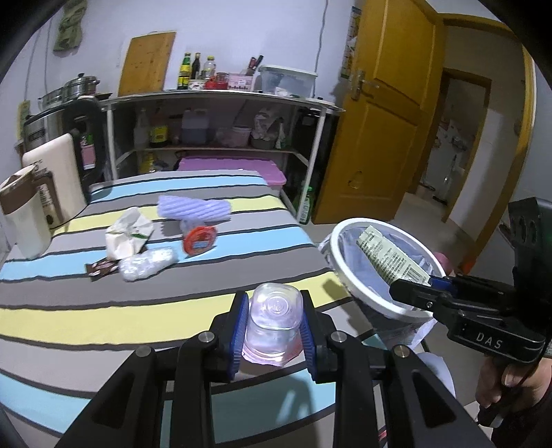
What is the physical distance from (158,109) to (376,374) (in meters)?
1.31

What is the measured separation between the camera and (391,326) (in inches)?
9.67

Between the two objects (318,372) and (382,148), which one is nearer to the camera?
(318,372)

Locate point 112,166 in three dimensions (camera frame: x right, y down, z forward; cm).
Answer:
(-76.6, -35.5, 75.0)

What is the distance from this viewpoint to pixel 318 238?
122.8cm

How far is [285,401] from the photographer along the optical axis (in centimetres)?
14.2

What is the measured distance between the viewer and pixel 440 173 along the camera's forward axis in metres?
2.48

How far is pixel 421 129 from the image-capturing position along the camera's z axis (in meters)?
1.10

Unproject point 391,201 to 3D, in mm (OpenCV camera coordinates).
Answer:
(924, -308, 1462)

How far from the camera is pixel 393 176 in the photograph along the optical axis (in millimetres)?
1300

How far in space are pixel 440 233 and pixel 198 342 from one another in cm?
237.3

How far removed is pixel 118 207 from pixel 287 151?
1.09 meters

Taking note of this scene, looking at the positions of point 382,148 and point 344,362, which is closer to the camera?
point 344,362

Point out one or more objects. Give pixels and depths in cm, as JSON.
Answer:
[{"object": "purple foam sleeve", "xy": [193, 208], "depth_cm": 27.3}, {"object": "yellow door", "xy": [380, 131], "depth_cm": 102.5}, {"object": "red-lidded tub", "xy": [200, 239], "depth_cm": 24.7}, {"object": "striped table", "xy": [104, 286], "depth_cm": 18.9}, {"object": "brown wrapper", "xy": [102, 267], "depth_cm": 19.8}, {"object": "shelf rack", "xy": [221, 138], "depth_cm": 109.3}]

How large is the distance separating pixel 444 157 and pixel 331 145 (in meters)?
2.78

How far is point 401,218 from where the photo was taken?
1.71m

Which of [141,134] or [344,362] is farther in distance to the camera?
[141,134]

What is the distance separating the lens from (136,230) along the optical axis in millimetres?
247
